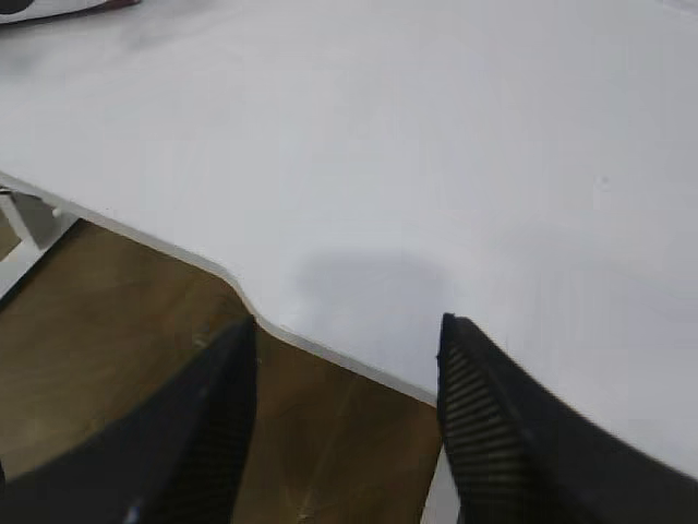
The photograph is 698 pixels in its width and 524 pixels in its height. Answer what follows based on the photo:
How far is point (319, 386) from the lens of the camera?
109.7 centimetres

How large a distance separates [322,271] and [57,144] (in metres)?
0.223

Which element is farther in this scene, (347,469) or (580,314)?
(347,469)

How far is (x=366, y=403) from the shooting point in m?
1.094

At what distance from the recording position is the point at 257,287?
354 millimetres

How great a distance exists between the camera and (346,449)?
104.4 centimetres

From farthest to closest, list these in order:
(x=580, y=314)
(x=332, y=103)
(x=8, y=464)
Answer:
1. (x=8, y=464)
2. (x=332, y=103)
3. (x=580, y=314)

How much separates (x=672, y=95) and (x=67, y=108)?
0.555 meters

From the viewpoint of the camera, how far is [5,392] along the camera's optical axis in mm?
1029

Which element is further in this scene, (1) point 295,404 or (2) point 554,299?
(1) point 295,404

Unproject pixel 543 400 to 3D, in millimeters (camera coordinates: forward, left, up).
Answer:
(85, -30, -25)

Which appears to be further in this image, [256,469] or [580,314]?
[256,469]

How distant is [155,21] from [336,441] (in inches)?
32.37

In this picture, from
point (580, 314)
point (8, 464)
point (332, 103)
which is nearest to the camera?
point (580, 314)

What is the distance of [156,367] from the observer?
1.086 m

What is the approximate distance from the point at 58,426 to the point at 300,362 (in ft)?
1.519

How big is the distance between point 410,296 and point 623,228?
0.620 feet

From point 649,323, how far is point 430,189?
0.182m

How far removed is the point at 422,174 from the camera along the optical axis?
432 mm

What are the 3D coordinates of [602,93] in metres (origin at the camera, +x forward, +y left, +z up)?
(0.523, -0.244, 0.143)

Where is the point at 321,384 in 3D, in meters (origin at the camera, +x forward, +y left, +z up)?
(1.101, 0.061, -0.296)

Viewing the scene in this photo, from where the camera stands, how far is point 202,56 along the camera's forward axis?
1.586 ft

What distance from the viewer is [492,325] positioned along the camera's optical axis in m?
0.359
